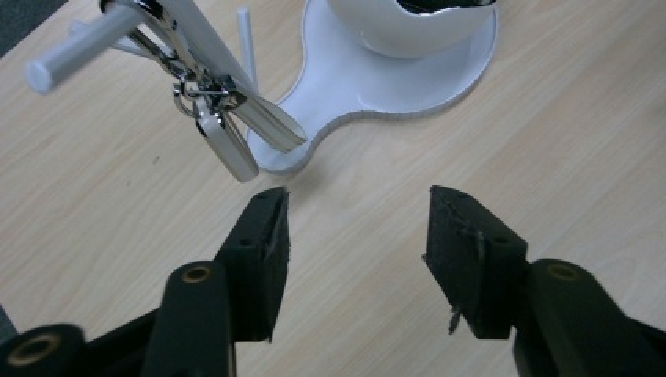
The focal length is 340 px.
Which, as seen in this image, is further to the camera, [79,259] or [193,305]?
[79,259]

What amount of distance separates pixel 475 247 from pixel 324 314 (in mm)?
218

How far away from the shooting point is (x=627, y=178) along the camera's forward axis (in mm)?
269

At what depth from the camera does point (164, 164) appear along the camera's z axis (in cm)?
30.9

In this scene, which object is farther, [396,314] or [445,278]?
[396,314]

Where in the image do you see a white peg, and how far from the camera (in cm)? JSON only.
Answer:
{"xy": [74, 54], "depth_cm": 8.9}

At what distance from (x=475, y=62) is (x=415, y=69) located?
0.162 ft

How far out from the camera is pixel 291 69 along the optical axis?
309 mm

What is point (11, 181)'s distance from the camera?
320 millimetres

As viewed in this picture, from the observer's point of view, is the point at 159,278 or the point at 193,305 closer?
the point at 193,305

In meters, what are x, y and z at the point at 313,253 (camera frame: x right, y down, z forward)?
(-0.016, 0.053, 0.281)

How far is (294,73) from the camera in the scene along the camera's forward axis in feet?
1.012

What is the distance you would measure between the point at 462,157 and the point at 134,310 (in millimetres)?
305

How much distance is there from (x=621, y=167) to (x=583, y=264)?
85 millimetres

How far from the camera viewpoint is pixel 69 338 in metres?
0.055

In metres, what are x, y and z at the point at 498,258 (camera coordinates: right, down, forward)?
(0.035, 0.015, 0.071)

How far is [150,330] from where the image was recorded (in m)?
0.065

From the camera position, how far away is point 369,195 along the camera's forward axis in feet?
0.936
